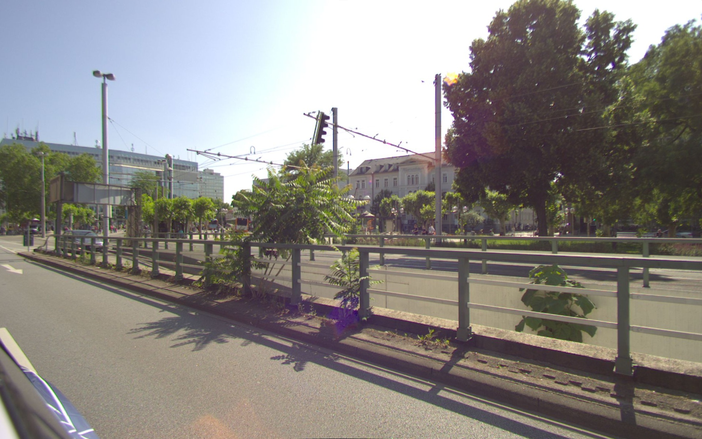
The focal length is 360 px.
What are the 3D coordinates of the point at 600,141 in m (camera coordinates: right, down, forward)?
(12.48, -3.64, 17.88)

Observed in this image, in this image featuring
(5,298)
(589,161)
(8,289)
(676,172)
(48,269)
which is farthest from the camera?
(676,172)

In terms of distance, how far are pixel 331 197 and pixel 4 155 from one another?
91.4 metres

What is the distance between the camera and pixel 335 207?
676 centimetres

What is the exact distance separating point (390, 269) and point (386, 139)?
867 centimetres

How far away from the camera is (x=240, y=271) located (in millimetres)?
15014

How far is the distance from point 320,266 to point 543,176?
15.5m

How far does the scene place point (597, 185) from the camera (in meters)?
22.5

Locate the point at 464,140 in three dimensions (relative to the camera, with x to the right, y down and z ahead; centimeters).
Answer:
(768, -491, 2359)

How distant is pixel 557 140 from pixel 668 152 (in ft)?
46.1

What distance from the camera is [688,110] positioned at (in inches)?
1178

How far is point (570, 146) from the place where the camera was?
59.9 feet

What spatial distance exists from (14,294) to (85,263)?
6488 millimetres

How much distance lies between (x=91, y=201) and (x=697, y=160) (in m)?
38.0

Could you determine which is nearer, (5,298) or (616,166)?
(5,298)

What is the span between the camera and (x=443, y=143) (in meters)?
24.3

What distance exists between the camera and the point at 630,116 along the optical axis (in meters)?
20.7

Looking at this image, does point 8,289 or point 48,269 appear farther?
point 48,269

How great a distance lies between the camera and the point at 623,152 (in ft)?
68.4

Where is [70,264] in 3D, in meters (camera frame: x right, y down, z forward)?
(-10.36, 1.68, 13.72)

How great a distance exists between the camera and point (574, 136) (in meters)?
18.2

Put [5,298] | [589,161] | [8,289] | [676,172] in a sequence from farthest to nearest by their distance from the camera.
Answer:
1. [676,172]
2. [589,161]
3. [8,289]
4. [5,298]

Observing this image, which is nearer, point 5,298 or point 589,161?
point 5,298
